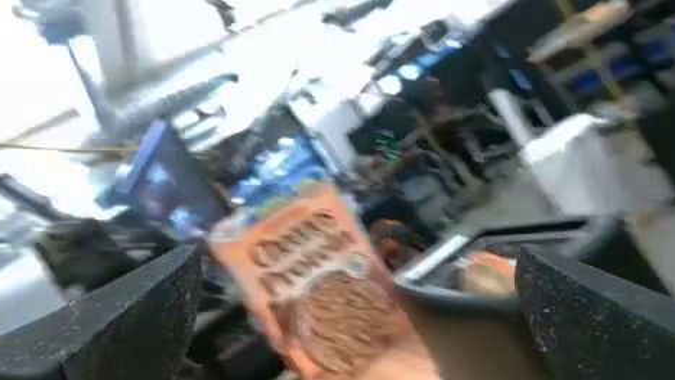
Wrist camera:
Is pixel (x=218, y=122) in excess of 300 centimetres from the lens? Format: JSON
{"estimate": true}

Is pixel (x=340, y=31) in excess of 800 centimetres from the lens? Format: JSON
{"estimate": false}

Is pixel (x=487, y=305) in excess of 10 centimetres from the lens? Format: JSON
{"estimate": true}

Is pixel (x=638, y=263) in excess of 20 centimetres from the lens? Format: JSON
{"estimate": true}

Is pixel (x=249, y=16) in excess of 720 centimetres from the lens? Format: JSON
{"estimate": false}

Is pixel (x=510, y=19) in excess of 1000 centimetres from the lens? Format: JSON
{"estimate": false}

